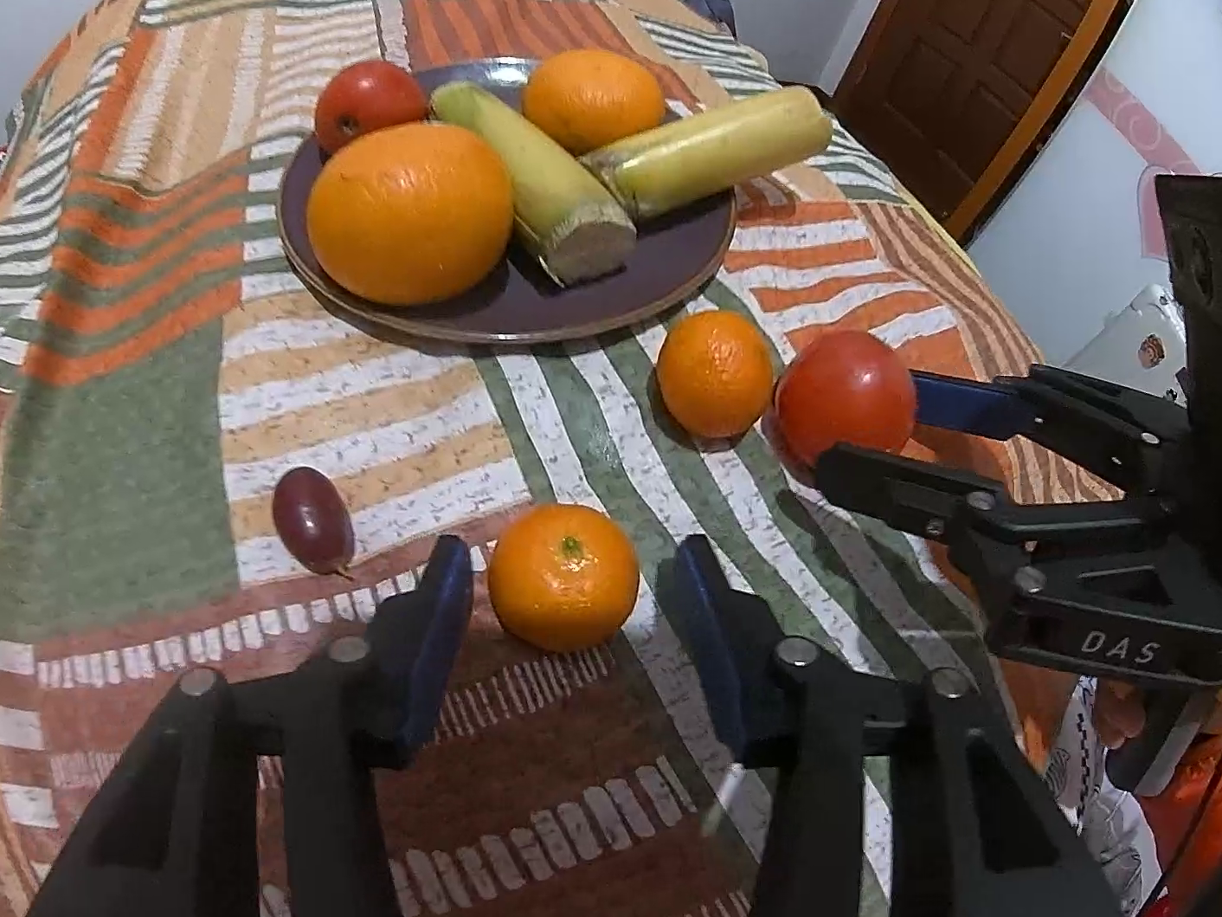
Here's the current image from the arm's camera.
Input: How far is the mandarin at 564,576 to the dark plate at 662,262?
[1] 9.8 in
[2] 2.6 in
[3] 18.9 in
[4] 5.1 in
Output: 4
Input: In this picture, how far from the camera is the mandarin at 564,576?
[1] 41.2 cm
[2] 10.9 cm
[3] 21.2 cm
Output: 2
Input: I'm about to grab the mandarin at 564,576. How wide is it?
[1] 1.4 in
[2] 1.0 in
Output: 1
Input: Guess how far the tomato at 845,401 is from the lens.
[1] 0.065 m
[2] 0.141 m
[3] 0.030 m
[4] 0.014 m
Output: 2
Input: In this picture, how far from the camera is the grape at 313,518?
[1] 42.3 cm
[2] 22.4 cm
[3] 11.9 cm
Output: 3
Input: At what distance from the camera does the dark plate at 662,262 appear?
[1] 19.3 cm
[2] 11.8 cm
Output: 1
